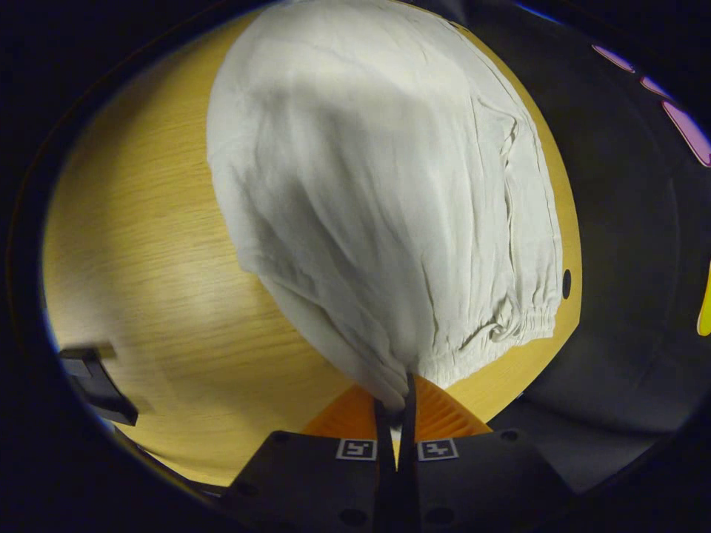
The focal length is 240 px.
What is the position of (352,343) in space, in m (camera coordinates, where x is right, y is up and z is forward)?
(-0.003, -0.045, 0.119)

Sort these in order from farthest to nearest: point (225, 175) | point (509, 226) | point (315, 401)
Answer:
1. point (509, 226)
2. point (315, 401)
3. point (225, 175)

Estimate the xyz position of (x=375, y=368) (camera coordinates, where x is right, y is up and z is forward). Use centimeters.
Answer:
(0.9, -6.2, 11.8)

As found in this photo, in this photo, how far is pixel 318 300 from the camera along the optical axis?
114 mm

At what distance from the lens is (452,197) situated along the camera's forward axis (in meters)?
0.149

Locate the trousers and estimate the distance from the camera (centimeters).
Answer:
(377, 222), 12.9 centimeters

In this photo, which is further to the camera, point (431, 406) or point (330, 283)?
point (330, 283)

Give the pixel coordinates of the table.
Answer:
(155,312)

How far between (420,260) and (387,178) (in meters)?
0.059

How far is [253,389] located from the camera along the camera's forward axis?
111 millimetres

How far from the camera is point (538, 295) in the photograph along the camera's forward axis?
7.97 inches

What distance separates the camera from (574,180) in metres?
0.294

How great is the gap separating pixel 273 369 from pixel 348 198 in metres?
0.113

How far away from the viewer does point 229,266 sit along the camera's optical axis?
0.365 feet

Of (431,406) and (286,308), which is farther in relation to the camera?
(286,308)

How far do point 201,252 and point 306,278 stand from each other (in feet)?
0.199

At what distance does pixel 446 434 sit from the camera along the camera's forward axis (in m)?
0.062

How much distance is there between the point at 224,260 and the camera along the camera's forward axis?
11.0 cm

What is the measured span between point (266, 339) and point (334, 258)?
0.062m
